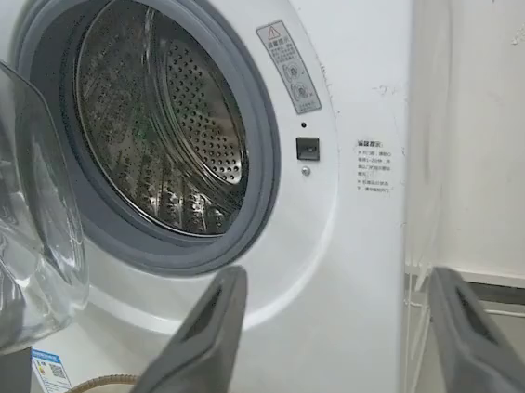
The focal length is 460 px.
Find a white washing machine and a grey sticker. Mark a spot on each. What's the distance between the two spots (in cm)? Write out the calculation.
White washing machine: pixel (229, 47), depth ≈ 41.2 cm
Grey sticker: pixel (275, 36), depth ≈ 39.6 cm
Difference across the image ≈ 4.3 cm
Depth difference = 41.2 − 39.6 = 1.6 cm
Straight-line distance = √(difference across the image² + depth difference²) = √(4.3² + 1.6²) = 4.6 cm
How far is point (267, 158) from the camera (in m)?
0.45
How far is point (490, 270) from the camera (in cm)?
98.9
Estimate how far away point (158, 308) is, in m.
0.60
